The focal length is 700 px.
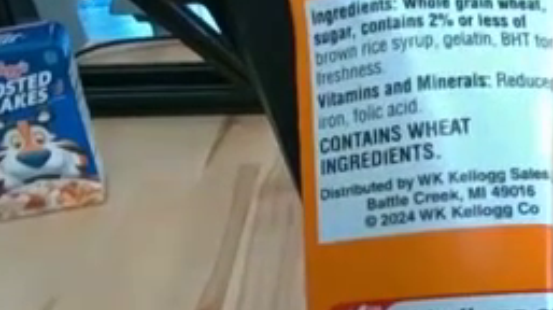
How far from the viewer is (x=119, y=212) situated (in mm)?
519

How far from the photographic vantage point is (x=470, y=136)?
0.088 meters

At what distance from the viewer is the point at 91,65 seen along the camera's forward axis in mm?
711

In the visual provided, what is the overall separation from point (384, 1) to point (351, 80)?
1.1cm

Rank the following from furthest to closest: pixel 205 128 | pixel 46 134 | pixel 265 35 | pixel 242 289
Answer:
pixel 205 128, pixel 46 134, pixel 242 289, pixel 265 35

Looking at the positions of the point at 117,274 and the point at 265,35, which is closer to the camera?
the point at 265,35

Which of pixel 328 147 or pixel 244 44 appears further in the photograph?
pixel 244 44

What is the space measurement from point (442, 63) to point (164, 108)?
57.1cm

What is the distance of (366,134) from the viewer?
92 millimetres

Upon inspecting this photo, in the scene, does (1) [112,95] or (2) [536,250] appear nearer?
(2) [536,250]

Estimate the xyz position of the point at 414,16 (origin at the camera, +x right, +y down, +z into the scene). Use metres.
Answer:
(0.018, -0.018, 0.093)

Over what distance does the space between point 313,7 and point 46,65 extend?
16.11 inches

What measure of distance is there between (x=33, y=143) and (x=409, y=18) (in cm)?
44.3

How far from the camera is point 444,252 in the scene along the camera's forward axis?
86mm

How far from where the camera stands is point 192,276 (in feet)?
1.460

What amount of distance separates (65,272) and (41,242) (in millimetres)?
45

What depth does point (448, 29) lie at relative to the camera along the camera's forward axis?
92mm

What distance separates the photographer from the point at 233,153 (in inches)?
22.60

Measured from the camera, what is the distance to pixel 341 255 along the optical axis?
0.090m

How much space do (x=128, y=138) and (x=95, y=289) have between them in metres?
0.195

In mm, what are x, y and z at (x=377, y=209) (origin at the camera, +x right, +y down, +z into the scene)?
(13, 7, 90)

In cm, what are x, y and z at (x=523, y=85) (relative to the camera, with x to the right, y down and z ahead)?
(3.2, -0.9, 9.0)

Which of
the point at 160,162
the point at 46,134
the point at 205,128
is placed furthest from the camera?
the point at 205,128
